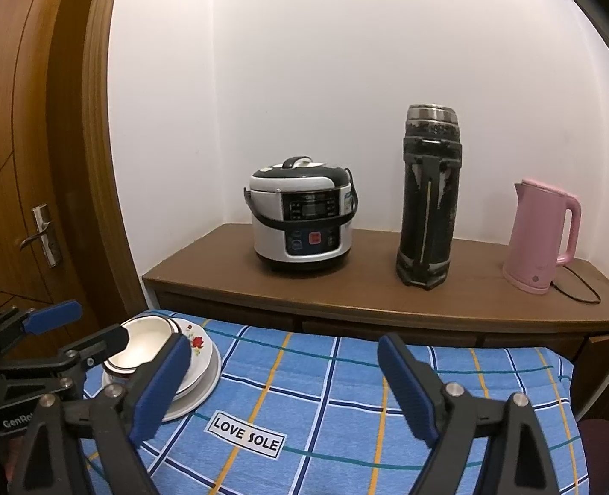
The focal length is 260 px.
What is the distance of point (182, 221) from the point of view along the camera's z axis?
2.178ft

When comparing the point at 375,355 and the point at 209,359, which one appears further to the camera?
the point at 375,355

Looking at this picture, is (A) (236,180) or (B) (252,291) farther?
(A) (236,180)

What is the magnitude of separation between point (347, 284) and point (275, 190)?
219 mm

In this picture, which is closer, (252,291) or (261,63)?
(252,291)

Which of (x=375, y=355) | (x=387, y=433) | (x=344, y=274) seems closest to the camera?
(x=387, y=433)

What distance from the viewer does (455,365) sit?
0.33m

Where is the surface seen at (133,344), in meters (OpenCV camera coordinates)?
(-0.244, 0.138, 0.298)

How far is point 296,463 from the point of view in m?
0.21

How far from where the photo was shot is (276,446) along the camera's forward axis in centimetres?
23.5

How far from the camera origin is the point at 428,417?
0.06m

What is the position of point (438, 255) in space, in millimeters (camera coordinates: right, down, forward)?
(250, 12, 442)

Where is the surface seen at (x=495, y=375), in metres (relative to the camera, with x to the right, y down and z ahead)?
(0.309, 0.192, 0.295)

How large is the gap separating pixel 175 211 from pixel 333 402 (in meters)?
0.59

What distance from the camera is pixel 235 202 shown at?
0.85m

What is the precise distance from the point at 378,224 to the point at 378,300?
37.6 centimetres

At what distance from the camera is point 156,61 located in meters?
0.45

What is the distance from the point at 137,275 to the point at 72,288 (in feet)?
0.75

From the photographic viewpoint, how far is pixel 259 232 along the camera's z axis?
0.51 m

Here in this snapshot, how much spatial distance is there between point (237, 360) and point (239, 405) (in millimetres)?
86

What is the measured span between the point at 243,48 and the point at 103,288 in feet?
2.62

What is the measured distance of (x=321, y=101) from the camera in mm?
667

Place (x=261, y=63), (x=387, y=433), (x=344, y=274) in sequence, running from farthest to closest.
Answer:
(x=261, y=63), (x=344, y=274), (x=387, y=433)
